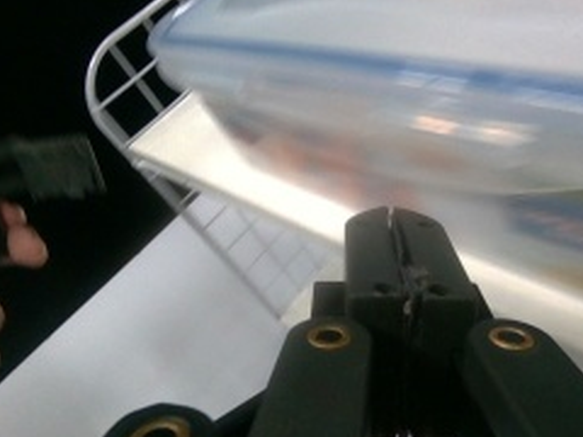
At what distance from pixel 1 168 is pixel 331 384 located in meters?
0.23

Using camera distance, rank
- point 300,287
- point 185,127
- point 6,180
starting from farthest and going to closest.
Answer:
point 300,287 > point 185,127 > point 6,180

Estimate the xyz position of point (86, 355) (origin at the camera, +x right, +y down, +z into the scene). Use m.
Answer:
(-0.198, 0.134, 0.528)

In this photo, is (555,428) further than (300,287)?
No

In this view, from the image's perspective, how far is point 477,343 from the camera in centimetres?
7.0

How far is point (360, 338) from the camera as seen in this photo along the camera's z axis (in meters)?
0.07

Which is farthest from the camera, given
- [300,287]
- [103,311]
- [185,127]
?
[103,311]

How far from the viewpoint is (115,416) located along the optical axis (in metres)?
0.46

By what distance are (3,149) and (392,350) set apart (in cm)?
22.5

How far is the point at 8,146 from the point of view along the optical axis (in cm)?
24.7

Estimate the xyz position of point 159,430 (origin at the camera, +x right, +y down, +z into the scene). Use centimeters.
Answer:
(-1.5, 2.4, 6.1)

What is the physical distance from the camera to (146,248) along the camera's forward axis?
61.0 centimetres

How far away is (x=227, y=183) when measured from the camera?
24.5cm

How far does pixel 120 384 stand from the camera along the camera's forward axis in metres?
0.48

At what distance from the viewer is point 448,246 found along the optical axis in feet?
0.31

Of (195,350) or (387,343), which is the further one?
(195,350)

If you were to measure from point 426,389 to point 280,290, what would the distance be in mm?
385

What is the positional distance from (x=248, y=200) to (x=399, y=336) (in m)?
0.15

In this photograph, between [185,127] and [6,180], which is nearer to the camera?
[6,180]

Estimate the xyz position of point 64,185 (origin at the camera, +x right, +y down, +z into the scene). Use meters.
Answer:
(-0.102, -0.015, 0.249)

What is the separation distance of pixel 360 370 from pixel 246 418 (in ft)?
0.05

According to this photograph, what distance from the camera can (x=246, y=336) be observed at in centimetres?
44.8

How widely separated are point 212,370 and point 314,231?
0.923 ft
